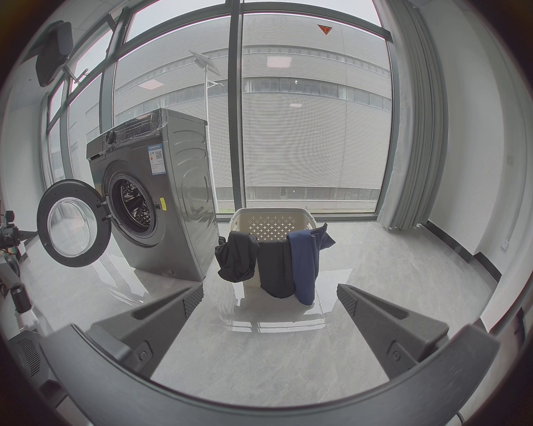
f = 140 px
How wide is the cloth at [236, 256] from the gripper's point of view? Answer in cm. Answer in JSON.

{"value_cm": 16.6}

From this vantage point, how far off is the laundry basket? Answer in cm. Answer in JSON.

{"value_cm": 79.9}

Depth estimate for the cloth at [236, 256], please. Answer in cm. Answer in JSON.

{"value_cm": 54.0}

